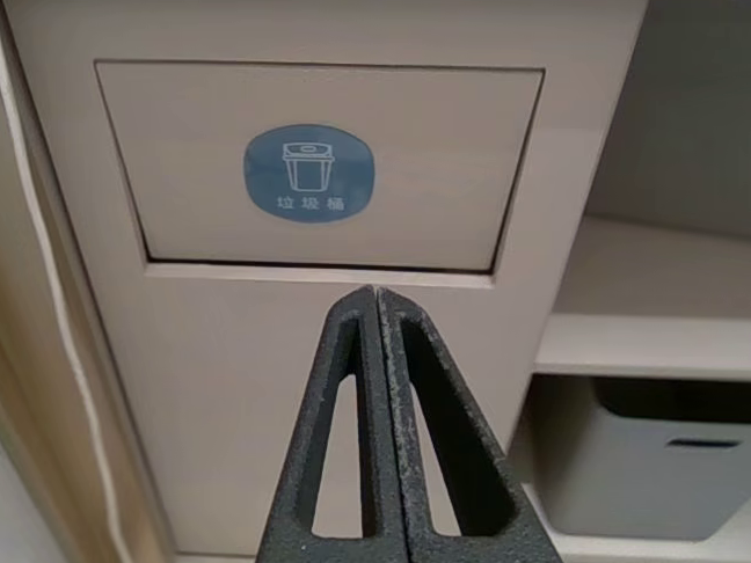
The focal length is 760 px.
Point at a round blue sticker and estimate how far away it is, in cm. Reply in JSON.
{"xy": [307, 162], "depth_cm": 56.8}
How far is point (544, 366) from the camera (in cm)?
74.7
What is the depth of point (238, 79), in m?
0.508
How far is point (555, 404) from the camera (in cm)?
99.4
